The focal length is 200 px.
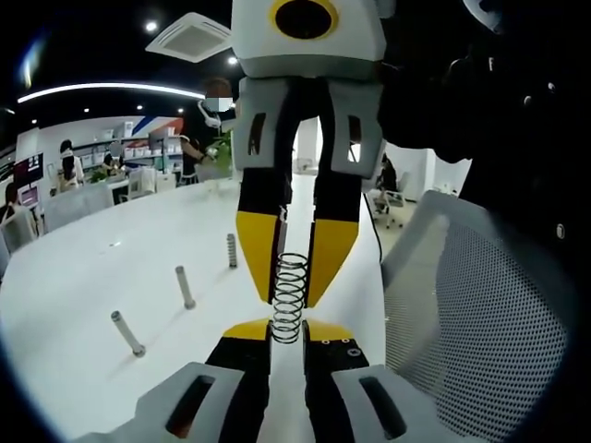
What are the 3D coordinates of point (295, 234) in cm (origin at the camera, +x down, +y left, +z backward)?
(1.4, -0.8, -45.7)

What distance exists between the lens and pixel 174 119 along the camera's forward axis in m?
3.403

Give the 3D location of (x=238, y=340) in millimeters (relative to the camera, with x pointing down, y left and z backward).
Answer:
(52, 25, -78)

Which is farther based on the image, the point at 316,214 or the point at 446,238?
the point at 446,238

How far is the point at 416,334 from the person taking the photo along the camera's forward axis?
17.6cm

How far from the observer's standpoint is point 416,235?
291 millimetres

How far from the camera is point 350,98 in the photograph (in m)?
0.086

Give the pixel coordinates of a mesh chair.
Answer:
(480, 323)

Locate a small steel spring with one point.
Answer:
(288,309)

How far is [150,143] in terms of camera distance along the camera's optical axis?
2990mm

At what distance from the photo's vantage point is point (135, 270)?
10.37 inches

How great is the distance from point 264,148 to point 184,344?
20.3 centimetres

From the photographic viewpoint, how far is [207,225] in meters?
0.497

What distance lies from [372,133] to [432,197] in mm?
271

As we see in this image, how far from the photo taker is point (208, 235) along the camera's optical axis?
0.433m

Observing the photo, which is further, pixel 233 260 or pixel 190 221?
pixel 190 221

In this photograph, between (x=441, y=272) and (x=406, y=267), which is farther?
(x=406, y=267)

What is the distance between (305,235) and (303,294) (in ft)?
1.177

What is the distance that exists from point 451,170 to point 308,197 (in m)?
4.296
